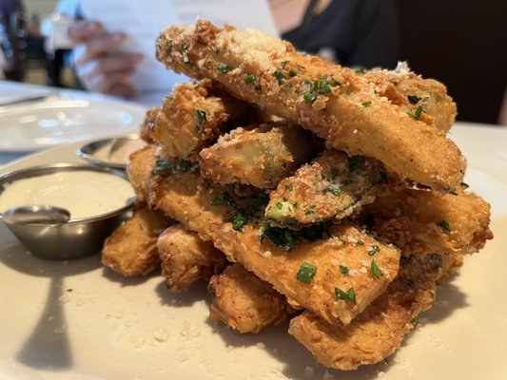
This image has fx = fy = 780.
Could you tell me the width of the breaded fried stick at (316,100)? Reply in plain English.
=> I'd put it at 24 millimeters.
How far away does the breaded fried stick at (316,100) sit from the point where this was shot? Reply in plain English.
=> It's 283 millimeters away.
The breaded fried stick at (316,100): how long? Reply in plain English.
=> Roughly 120 millimeters at its longest.
